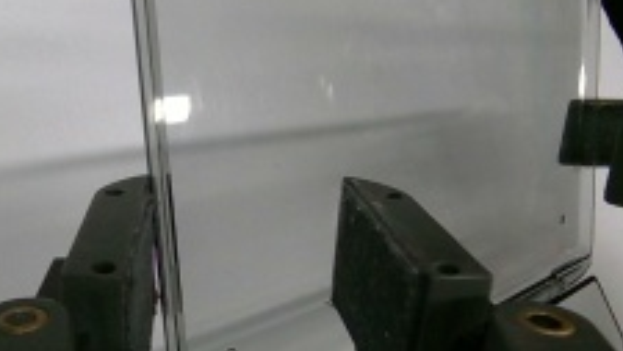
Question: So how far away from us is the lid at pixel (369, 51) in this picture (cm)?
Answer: 18.2 cm.

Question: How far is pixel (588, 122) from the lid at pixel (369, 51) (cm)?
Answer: 10.0 cm.

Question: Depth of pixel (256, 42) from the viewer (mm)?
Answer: 155 mm.

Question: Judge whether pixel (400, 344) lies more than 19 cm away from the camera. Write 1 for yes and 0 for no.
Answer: 0

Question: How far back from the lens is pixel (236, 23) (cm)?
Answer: 15.1 cm.

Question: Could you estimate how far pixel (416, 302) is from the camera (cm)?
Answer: 7.8 cm.

